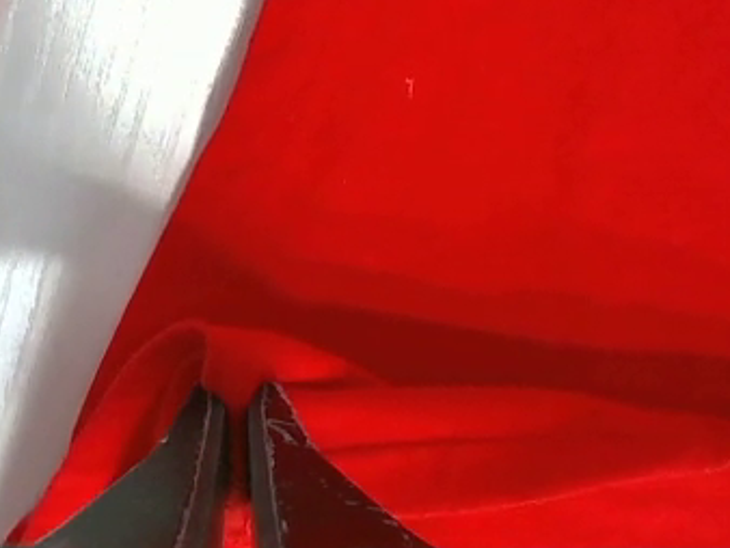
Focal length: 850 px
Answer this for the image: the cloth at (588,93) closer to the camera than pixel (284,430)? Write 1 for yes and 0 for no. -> 0
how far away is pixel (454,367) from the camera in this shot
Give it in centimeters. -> 20.9 centimeters.
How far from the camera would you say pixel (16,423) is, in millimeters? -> 167 millimeters.
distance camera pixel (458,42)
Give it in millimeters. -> 170 millimeters.
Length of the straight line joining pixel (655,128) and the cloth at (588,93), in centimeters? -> 2.3 centimeters.
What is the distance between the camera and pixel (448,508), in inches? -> 8.6 inches.
